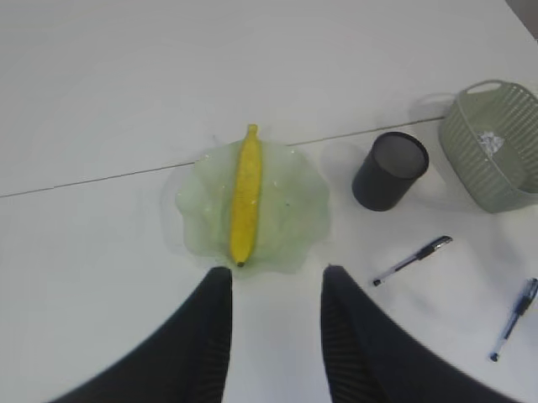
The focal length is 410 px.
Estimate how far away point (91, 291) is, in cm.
53.9
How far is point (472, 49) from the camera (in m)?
0.87
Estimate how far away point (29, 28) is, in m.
0.76
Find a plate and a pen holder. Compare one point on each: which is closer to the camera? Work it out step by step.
Plate: pixel (298, 197), depth: about 62.5 cm
Pen holder: pixel (388, 172), depth: about 56.0 cm
Depths: 56.0 < 62.5
Answer: pen holder
